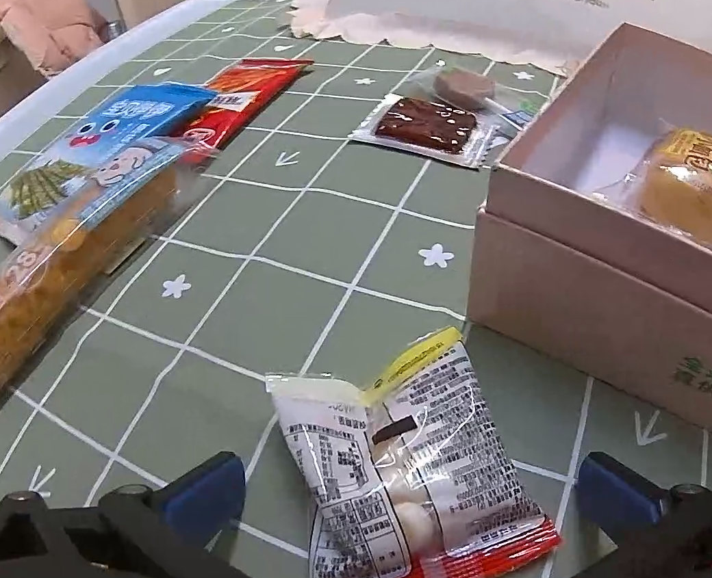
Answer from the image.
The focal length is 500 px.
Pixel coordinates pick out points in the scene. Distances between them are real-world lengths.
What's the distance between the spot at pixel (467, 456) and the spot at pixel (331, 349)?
About 6.7 centimetres.
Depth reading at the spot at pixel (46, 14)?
About 75.1 centimetres.
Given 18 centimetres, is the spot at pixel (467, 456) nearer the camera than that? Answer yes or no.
Yes.
